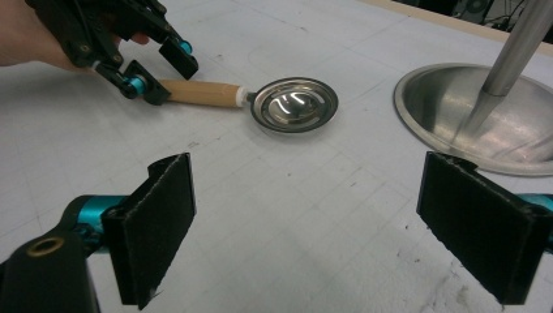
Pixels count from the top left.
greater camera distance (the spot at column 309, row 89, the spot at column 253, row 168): spot at column 309, row 89
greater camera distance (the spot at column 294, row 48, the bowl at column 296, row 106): spot at column 294, row 48
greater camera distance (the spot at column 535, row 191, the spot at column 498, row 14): spot at column 498, row 14
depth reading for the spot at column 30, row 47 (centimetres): 23
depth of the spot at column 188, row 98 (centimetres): 26
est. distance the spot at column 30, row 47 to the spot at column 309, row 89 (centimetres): 23
